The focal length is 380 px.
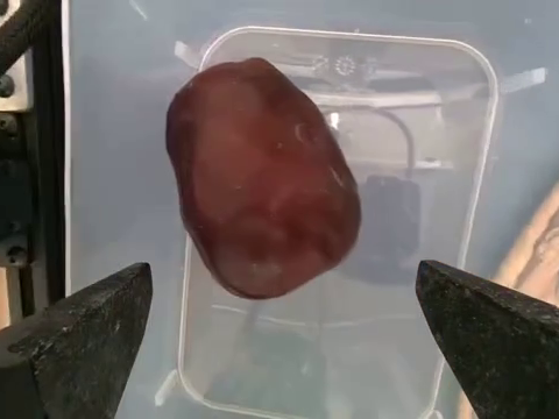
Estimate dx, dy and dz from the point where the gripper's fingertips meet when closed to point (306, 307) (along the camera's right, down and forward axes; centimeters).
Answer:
(1.0, 2.3, 5.5)

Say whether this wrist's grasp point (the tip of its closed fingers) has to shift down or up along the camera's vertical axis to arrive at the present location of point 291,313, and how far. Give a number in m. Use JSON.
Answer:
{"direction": "down", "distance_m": 0.026}

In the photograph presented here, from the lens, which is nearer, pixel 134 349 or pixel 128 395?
pixel 134 349

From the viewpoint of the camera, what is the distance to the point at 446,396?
16.6 cm

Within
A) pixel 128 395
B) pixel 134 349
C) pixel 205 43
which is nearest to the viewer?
pixel 134 349

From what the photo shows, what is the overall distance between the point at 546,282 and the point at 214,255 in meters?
0.128

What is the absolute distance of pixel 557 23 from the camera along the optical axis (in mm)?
145

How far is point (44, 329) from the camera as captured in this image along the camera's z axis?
0.061m

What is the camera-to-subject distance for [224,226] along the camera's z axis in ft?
0.346

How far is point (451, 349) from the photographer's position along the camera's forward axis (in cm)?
9.3

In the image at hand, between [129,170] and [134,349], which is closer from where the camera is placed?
[134,349]

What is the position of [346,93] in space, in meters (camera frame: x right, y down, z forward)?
(0.026, -0.045, 0.151)

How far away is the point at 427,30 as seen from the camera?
0.480 feet

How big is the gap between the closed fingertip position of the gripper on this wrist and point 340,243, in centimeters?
1.9

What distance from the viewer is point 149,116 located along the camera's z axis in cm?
14.9

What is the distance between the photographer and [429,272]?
4.00 inches

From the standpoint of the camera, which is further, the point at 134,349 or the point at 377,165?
the point at 377,165

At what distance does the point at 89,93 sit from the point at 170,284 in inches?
3.44

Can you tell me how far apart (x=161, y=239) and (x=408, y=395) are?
0.128 meters

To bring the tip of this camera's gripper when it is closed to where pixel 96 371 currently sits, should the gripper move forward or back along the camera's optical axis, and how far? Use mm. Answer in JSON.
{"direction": "back", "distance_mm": 37}

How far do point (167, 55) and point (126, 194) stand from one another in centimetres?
5.9

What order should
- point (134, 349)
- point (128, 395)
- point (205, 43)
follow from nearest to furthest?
point (134, 349) < point (205, 43) < point (128, 395)

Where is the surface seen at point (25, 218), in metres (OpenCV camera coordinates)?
(-0.101, 0.003, 0.142)

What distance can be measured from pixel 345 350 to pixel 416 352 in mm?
30

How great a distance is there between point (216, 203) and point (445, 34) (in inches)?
4.35

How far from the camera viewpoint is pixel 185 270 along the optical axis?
16.2cm

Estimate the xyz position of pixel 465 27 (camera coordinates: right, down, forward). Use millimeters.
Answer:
(69, -68, 146)
